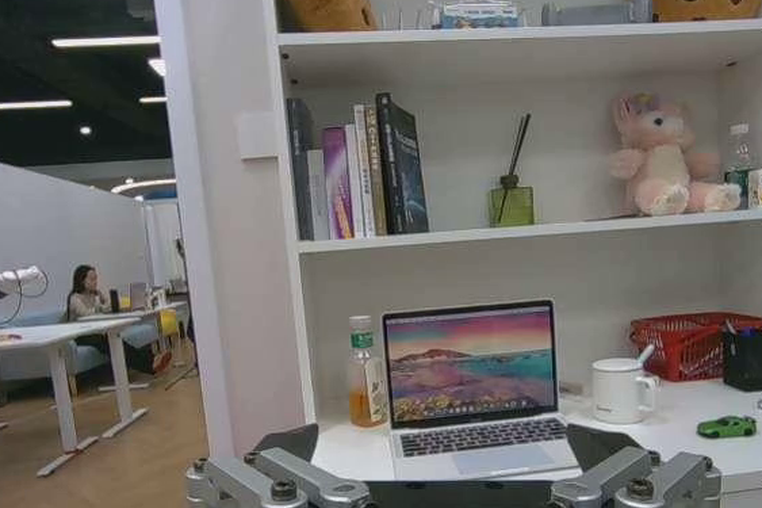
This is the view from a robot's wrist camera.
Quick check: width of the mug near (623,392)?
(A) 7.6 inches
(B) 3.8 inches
(B)
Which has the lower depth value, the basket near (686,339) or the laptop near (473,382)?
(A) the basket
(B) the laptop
(B)
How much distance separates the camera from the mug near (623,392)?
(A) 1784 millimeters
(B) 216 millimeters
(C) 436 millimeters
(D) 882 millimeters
(D)
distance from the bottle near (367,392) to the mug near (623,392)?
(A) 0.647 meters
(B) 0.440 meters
(B)
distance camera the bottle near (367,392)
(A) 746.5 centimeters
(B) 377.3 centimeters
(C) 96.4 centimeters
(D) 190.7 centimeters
(C)
